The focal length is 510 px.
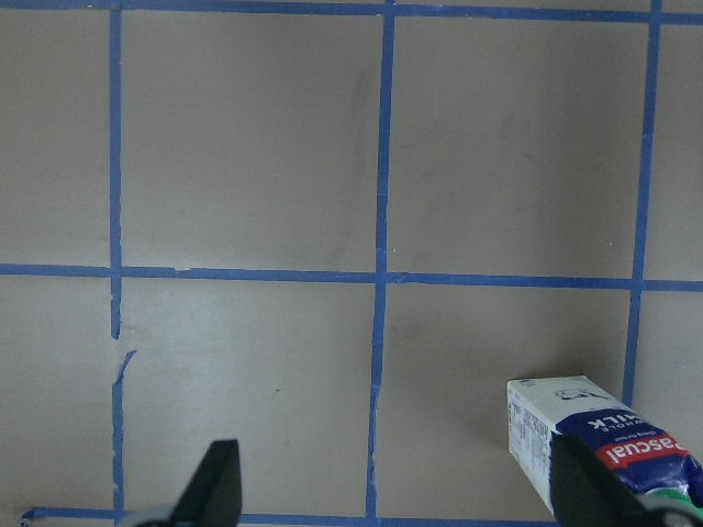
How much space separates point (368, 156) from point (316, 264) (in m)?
0.11

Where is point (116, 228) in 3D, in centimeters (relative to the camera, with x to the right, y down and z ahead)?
(-21.7, -3.2, 46.8)

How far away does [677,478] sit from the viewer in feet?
0.99

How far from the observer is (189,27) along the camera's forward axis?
17.71 inches

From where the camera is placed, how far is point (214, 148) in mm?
460

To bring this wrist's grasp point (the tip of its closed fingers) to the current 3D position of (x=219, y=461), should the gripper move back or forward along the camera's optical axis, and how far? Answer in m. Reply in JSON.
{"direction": "back", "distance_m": 0.030}

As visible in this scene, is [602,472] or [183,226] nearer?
[602,472]

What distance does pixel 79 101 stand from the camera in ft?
1.50

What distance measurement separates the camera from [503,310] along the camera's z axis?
475mm

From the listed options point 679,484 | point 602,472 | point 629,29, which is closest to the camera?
point 602,472

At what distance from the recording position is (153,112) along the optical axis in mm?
457

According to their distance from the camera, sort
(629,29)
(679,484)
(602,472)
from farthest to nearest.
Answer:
1. (629,29)
2. (679,484)
3. (602,472)

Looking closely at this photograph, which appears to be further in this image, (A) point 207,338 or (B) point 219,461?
(A) point 207,338

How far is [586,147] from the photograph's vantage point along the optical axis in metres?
0.46

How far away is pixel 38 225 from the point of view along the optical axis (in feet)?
1.53

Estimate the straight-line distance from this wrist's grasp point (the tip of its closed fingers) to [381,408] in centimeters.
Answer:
33.5

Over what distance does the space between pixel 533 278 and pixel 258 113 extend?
0.29 metres

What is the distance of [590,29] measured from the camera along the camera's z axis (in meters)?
0.45

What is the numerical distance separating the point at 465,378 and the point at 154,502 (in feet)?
1.06

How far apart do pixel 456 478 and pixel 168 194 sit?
14.96 inches

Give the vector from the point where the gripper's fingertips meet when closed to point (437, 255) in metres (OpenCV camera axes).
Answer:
(0.065, -0.065, 0.310)

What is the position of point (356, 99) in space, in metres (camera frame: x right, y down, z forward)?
(0.002, -0.147, 0.456)

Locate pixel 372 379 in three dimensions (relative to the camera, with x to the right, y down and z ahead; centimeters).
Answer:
(1.8, 10.9, 48.2)

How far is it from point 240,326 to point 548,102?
346 mm

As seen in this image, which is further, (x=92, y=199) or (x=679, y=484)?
(x=92, y=199)

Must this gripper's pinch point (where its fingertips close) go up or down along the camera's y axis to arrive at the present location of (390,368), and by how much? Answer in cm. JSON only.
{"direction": "down", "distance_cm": 4.1}

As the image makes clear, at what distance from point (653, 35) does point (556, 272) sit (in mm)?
226
